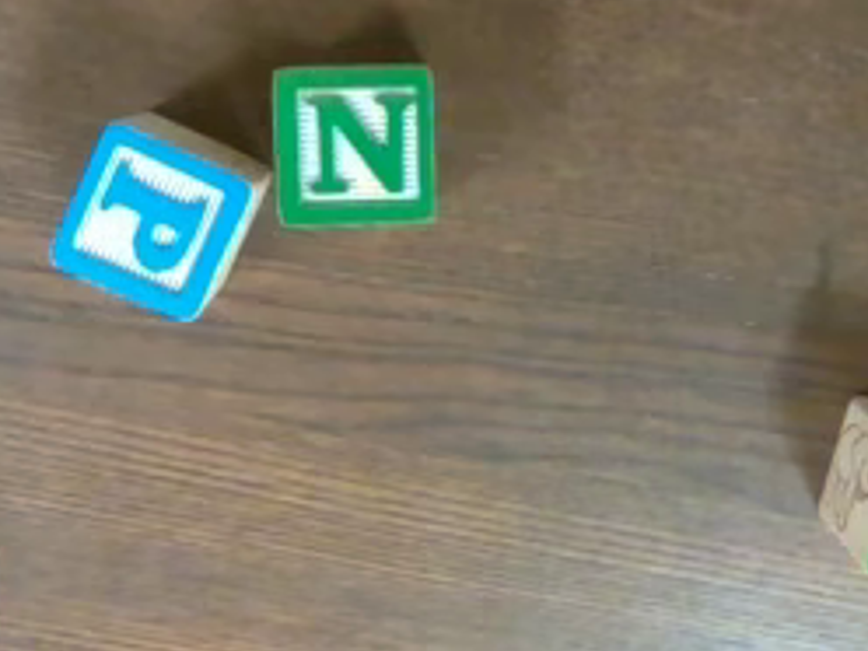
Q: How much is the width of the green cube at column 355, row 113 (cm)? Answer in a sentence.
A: The estimated width of the green cube at column 355, row 113 is 3 cm.
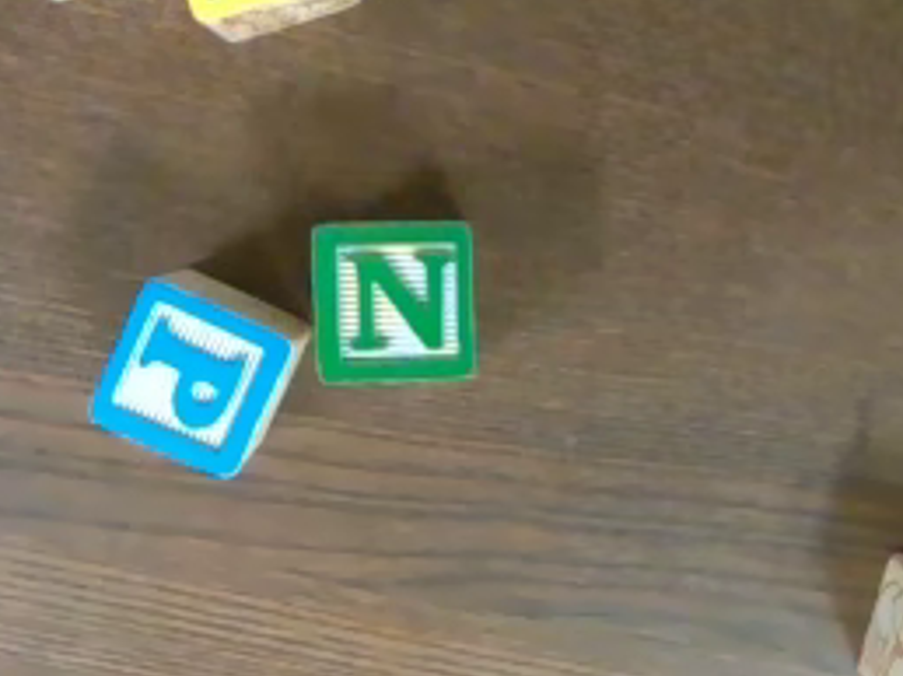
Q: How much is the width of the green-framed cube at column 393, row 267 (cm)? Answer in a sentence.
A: The estimated width of the green-framed cube at column 393, row 267 is 3 cm.
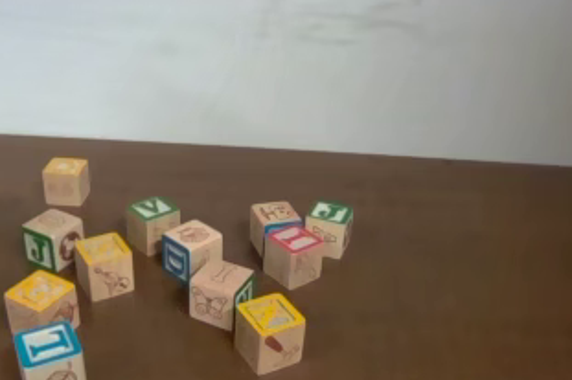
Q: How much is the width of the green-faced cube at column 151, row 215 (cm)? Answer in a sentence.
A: The estimated width of the green-faced cube at column 151, row 215 is 4 cm.
